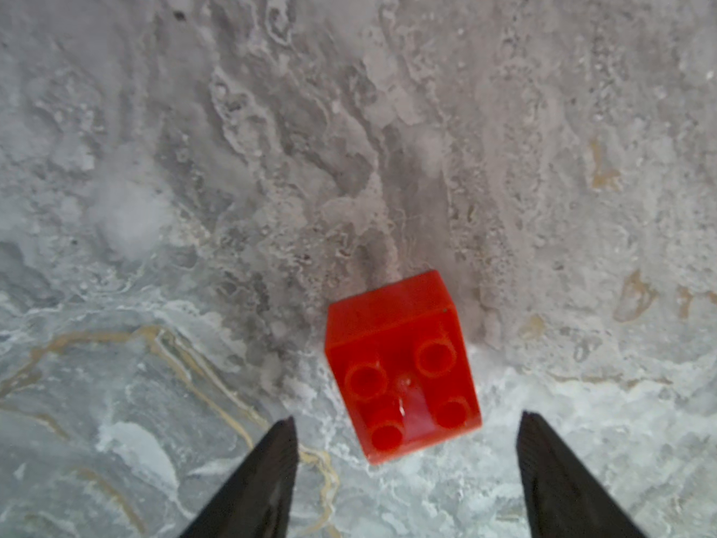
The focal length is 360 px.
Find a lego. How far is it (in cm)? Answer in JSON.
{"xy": [394, 343], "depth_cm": 8.1}
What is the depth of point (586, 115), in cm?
9.2
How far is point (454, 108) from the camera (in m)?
0.087
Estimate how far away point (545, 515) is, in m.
0.080
